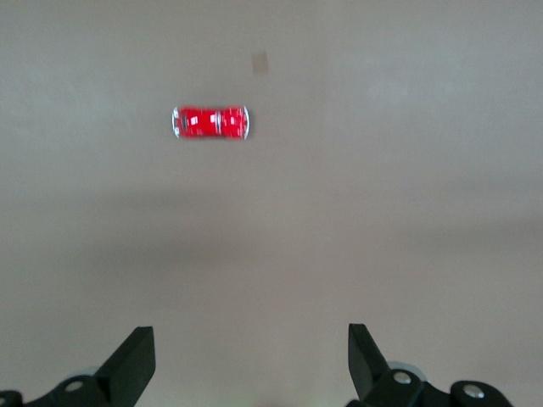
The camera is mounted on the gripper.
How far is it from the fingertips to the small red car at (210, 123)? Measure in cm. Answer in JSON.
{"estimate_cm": 38}

